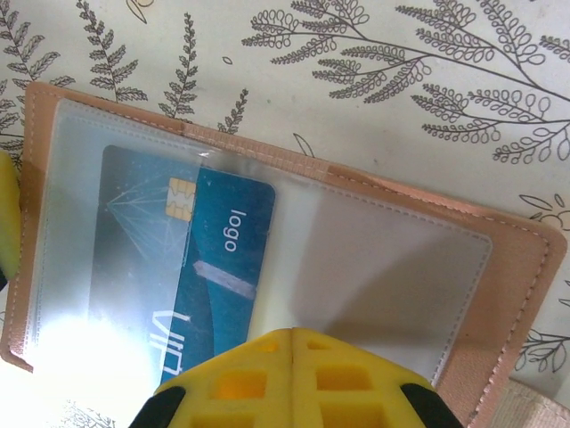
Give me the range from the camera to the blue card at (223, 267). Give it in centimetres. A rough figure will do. About 11 cm
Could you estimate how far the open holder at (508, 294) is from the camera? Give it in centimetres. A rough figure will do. About 9 cm
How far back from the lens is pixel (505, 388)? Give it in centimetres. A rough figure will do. About 9 cm
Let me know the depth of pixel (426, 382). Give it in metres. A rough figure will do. About 0.06 m
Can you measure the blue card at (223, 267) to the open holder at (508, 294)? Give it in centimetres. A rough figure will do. About 8 cm
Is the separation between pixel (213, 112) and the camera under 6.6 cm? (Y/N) N
